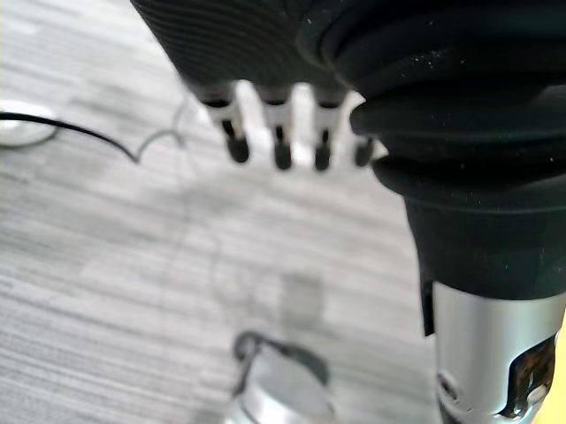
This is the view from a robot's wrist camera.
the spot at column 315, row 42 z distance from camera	7.0 centimeters
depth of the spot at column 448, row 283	7.0 centimeters
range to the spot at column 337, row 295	51.8 centimeters
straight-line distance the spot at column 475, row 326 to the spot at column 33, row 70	90.1 centimeters
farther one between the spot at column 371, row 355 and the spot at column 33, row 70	The spot at column 33, row 70
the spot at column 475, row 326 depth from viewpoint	6.7 centimeters
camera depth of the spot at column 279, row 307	49.3 centimeters
